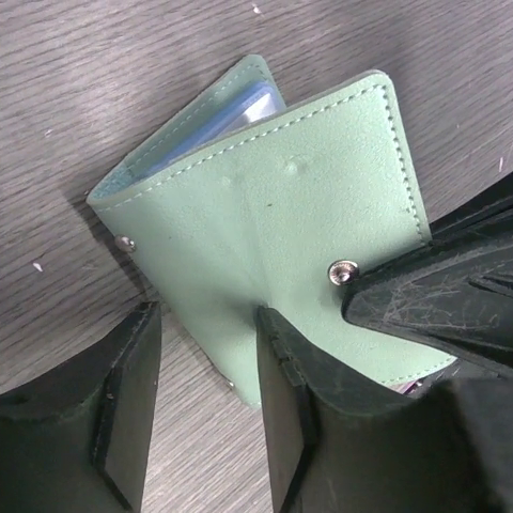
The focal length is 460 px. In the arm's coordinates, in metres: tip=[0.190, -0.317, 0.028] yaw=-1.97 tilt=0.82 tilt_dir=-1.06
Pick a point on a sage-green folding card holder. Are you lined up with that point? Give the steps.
Sage-green folding card holder: pixel (292, 198)
Where the gripper would land if lowered straight down: (204, 314)
Gap right in the picture ≈ 0.012 m
Gap up in the picture ≈ 0.040 m
Picture right, in the arm's axes = (cos(yaw), sin(yaw)) = (cos(-1.97), sin(-1.97)) = (-0.389, -0.921)
Picture up, in the arm's axes = (-sin(yaw), cos(yaw)) = (0.921, -0.389)
Move = gap right × picture right + gap up × picture up = 0.012 × (-0.389, -0.921) + 0.040 × (0.921, -0.389) = (0.032, -0.027) m
Goal = tip + move = (0.190, -0.317) + (0.032, -0.027) = (0.222, -0.344) m
Distance to move = √(0.032² + (-0.027)²) = 0.042 m
Lined up (within 0.02 m)? 0.042 ≥ 0.02, so no
